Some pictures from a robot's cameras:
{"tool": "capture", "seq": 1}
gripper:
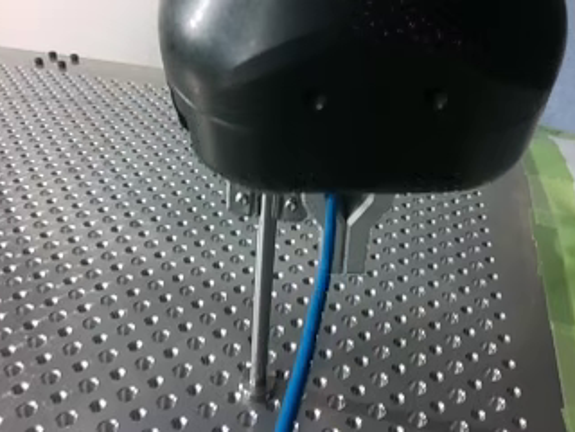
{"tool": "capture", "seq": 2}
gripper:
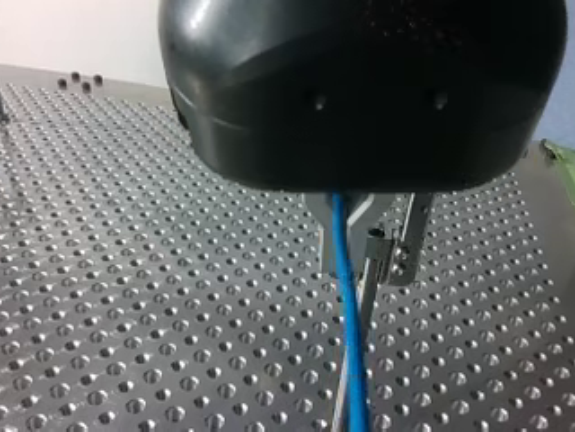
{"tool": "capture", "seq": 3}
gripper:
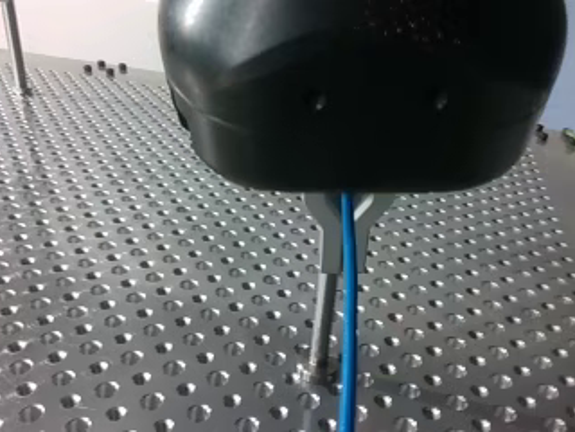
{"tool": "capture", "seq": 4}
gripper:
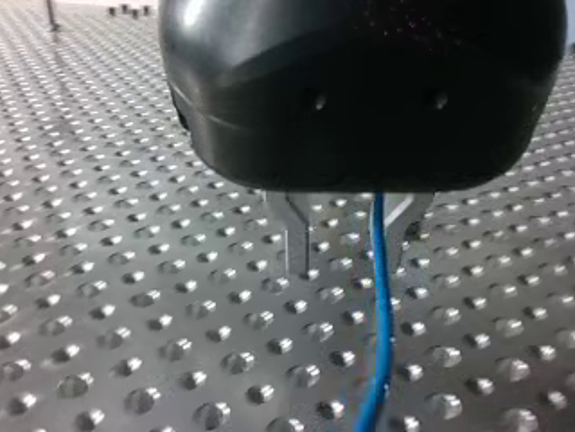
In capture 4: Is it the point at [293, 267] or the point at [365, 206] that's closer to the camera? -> the point at [293, 267]
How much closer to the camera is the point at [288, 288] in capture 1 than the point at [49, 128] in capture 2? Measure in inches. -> 8.1 inches
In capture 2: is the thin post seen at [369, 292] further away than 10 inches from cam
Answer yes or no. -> no
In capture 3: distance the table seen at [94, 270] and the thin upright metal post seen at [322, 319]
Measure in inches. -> roughly 5.5 inches
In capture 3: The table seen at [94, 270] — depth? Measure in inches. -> roughly 11.8 inches
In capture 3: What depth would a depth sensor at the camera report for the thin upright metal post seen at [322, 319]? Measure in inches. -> roughly 8.9 inches
